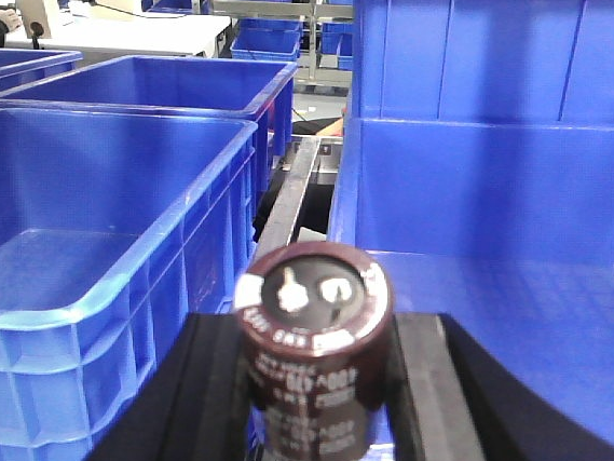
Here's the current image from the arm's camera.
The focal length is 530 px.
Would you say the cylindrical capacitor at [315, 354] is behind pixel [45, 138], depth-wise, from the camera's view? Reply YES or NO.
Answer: NO.
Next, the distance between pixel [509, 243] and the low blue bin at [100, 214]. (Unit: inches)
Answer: ~19.2 in.
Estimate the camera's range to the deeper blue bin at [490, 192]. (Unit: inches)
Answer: ~23.3 in.
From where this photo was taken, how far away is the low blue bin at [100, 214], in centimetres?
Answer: ~66.1 cm.
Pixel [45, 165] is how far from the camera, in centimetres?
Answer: ~63.7 cm.
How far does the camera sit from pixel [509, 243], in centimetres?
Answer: ~61.1 cm.
